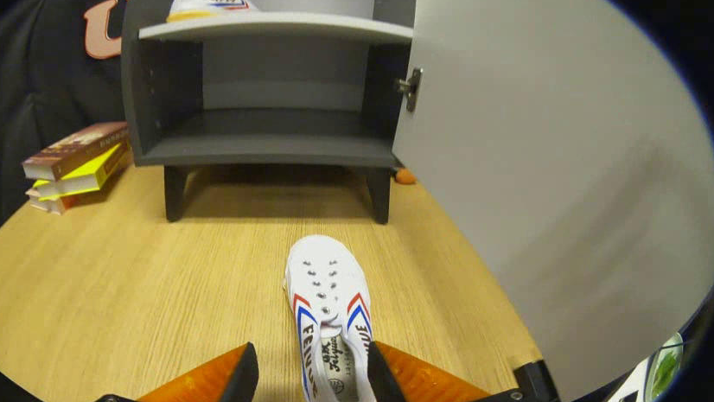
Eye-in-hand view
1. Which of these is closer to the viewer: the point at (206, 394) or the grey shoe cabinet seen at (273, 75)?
point at (206, 394)
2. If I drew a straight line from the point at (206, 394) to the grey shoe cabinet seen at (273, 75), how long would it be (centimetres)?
57.5
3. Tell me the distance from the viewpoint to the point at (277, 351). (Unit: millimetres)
223
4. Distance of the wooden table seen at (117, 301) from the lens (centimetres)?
22.1
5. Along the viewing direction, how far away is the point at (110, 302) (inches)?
8.5
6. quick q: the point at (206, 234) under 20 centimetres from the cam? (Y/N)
N
